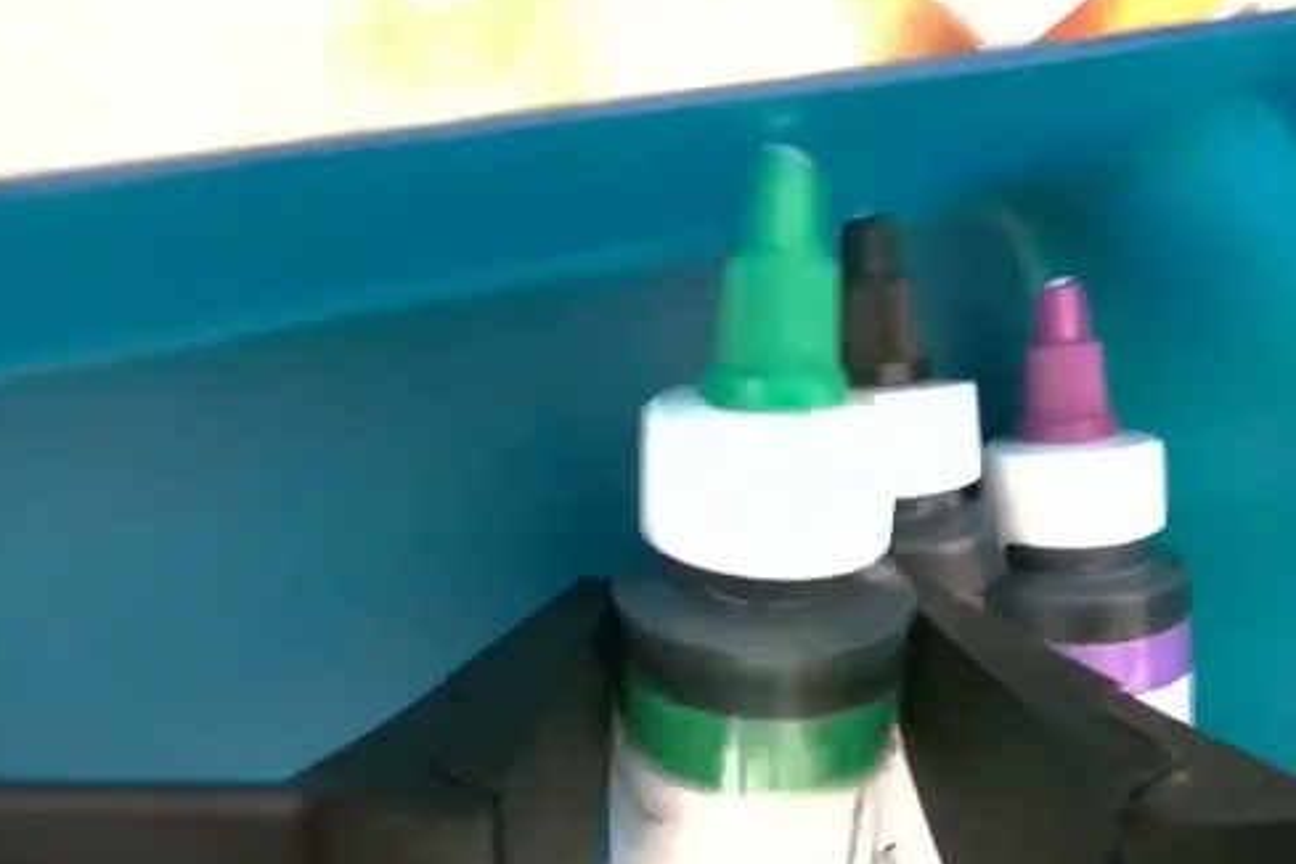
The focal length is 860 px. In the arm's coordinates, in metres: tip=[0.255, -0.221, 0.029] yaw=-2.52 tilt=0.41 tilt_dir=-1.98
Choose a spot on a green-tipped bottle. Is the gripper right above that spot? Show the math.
Green-tipped bottle: at (775, 377)
Going straight down, the gripper lands at: (749, 616)
Gap right in the image ≈ -0.008 m, after correcting for the viewing angle (in raw pixels, the point is right of the landing spot)
Gap up in the image ≈ 0.032 m
Image right, in the arm's axes = (cos(yaw), sin(yaw)) = (cos(-2.52), sin(-2.52)) = (-0.813, -0.582)
Image up, in the arm's axes = (-sin(yaw), cos(yaw)) = (0.582, -0.813)
Move = gap right * image right + gap up * image up = -0.008 * (-0.813, -0.582) + 0.032 * (0.582, -0.813) = (0.025, -0.021) m
New position = tip + move = (0.255, -0.221) + (0.025, -0.021) = (0.280, -0.242) m
Distance to move = sqrt(0.025^2 + (-0.021)^2) = 0.033 m
Lined up (within 0.02 m)? 0.033 >= 0.02, so no
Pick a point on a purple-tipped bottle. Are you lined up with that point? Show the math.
Purple-tipped bottle: at (1082, 486)
Going straight down, the gripper lands at: (749, 616)
Gap right in the image ≈ 0.048 m
Gap up in the image ≈ 0.015 m
Image right, in the arm's axes = (cos(yaw), sin(yaw)) = (cos(-2.52), sin(-2.52)) = (-0.813, -0.582)
Image up, in the arm's axes = (-sin(yaw), cos(yaw)) = (0.582, -0.813)
Move = gap right * image right + gap up * image up = 0.048 * (-0.813, -0.582) + 0.015 * (0.582, -0.813) = (-0.030, -0.040) m
New position = tip + move = (0.255, -0.221) + (-0.030, -0.040) = (0.225, -0.261) m
Distance to move = sqrt((-0.030)^2 + (-0.040)^2) = 0.050 m
Lined up (within 0.02 m)? 0.050 >= 0.02, so no
